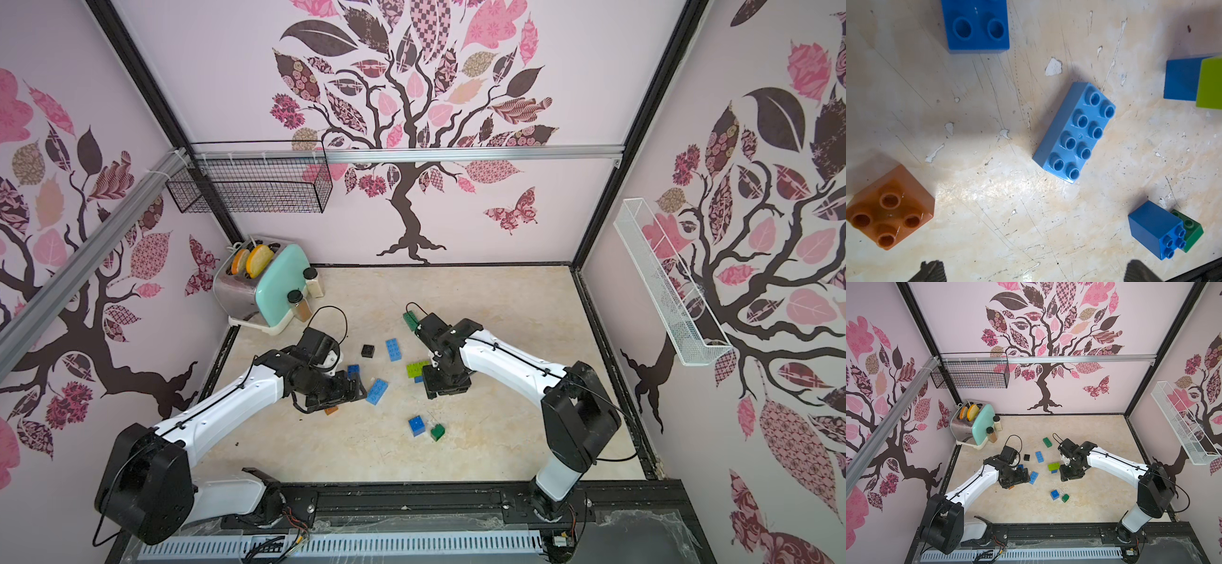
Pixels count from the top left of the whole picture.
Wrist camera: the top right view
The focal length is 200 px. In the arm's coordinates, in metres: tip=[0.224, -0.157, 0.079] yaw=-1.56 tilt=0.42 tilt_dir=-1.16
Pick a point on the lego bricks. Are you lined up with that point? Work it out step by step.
Lego bricks: pixel (1074, 133)
Going straight down, the gripper lands at: (998, 202)
Error right in the picture: about 0.052 m
Error up in the picture: about 0.050 m
Picture right, in the arm's axes = (cos(yaw), sin(yaw)) = (cos(-1.56), sin(-1.56)) = (0.011, -1.000)
Picture up, in the arm's axes = (-sin(yaw), cos(yaw)) = (1.000, 0.011)
Move = error right * picture right + error up * picture up = 0.052 * (0.011, -1.000) + 0.050 * (1.000, 0.011) = (0.051, -0.051) m
New position = tip + move = (0.224, -0.157) + (0.051, -0.051) = (0.275, -0.208) m
Length of the move = sqrt(0.051^2 + (-0.051)^2) = 0.072 m
Lined up (within 0.02 m)? 0.072 >= 0.02, so no
